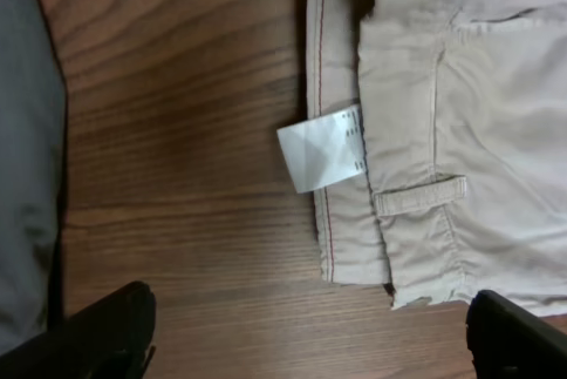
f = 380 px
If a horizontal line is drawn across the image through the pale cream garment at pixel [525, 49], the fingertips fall below it.
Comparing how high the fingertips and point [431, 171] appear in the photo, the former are lower.
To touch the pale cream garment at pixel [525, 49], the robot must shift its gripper 11.4 centimetres to the right, 4.0 centimetres up and 14.1 centimetres forward.
